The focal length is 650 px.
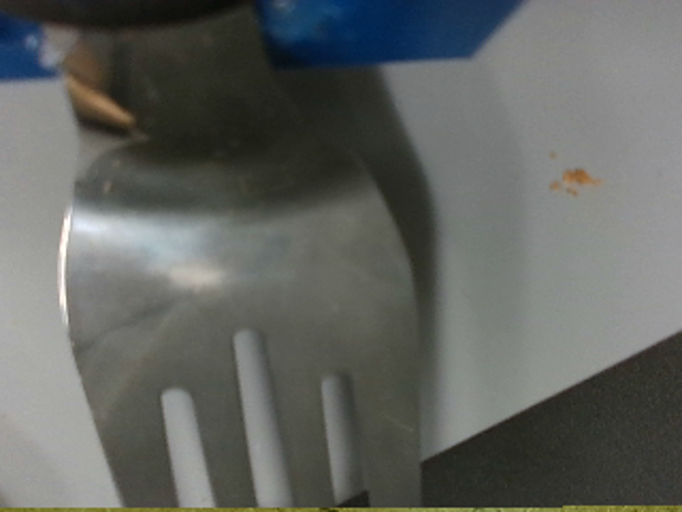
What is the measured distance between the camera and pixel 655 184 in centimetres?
9.7

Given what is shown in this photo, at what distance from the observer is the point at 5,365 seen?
0.328ft

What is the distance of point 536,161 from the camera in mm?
93

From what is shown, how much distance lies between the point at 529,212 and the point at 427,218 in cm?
1.6

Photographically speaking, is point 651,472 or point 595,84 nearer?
point 595,84

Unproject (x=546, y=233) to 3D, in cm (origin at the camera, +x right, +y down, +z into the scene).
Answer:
(3.0, -0.3, 10.0)

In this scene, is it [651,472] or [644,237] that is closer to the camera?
[644,237]

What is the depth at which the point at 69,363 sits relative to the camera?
0.332 ft

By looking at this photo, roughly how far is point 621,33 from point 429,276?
1.66 inches

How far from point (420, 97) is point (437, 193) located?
15 mm

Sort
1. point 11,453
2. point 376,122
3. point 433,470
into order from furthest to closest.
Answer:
point 433,470 > point 11,453 > point 376,122

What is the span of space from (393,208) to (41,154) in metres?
0.046

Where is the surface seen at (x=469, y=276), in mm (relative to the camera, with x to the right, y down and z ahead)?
(19, 4, 102)

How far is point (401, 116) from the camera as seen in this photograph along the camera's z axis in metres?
0.086

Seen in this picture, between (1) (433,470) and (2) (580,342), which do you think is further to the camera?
(1) (433,470)

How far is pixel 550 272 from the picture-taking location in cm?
10.4

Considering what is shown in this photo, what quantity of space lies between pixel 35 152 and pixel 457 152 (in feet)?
0.180

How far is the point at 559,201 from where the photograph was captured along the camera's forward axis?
97mm

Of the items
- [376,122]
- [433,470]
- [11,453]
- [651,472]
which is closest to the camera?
[376,122]

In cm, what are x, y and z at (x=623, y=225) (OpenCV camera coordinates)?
(4.2, -0.4, 10.1)

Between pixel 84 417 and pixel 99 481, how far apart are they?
0.053 feet

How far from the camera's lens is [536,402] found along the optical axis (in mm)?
120

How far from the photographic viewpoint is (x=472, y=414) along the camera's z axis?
12.0 centimetres
